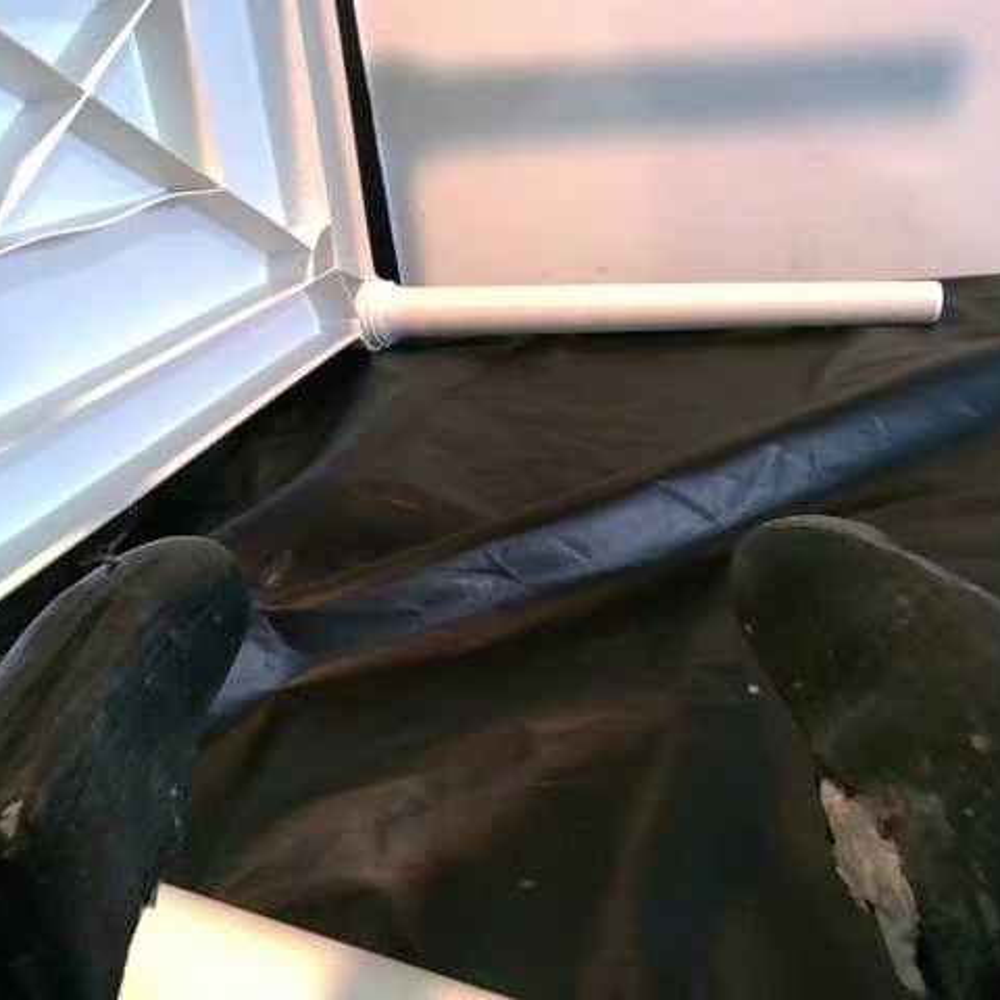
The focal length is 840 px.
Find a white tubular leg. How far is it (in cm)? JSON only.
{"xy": [394, 313], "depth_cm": 62.6}
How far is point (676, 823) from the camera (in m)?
0.198
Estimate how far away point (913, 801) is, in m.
0.069
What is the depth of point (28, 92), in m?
0.359
